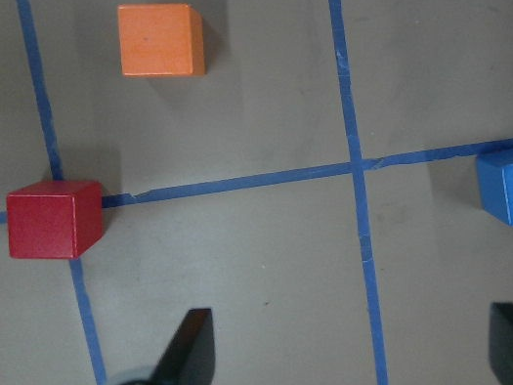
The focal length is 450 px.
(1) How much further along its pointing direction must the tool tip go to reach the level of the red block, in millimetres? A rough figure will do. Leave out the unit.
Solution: 166
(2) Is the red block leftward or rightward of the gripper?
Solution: left
